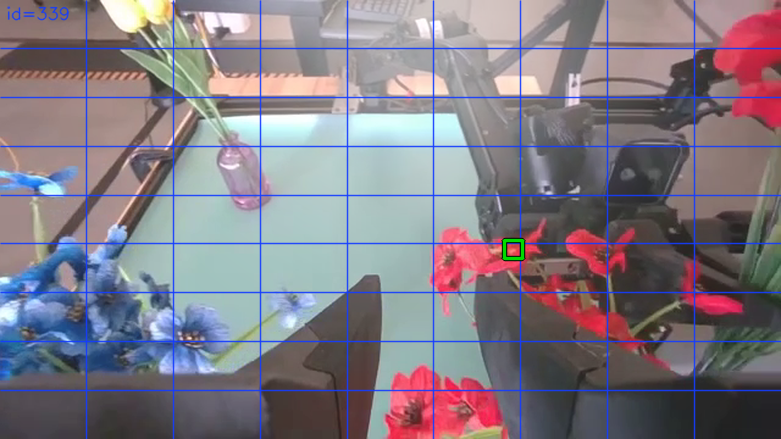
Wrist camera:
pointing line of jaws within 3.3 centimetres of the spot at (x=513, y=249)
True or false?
false

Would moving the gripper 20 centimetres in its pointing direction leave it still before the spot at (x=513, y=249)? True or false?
false

